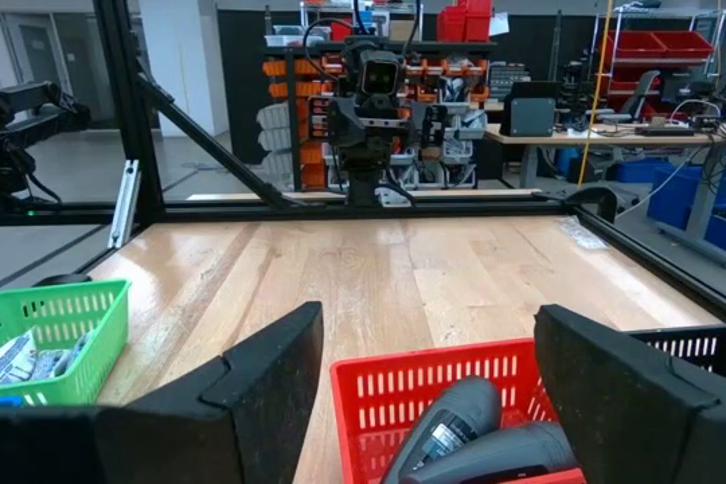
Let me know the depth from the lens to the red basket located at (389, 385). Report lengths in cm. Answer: 29.5 centimeters.
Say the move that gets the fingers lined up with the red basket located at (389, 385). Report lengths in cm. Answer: Left by 0.7 centimeters and down by 13.8 centimeters.
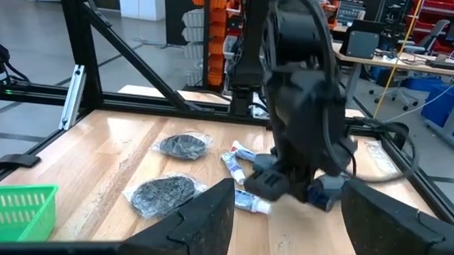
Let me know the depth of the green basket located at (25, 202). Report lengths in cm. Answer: 32.6 centimeters.
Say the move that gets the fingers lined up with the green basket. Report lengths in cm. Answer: Left by 30.4 centimeters and down by 12.8 centimeters.
